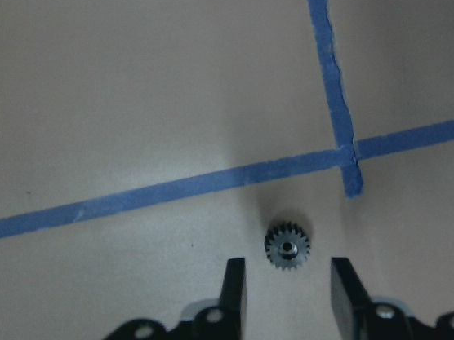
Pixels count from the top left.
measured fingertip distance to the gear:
3.2 centimetres
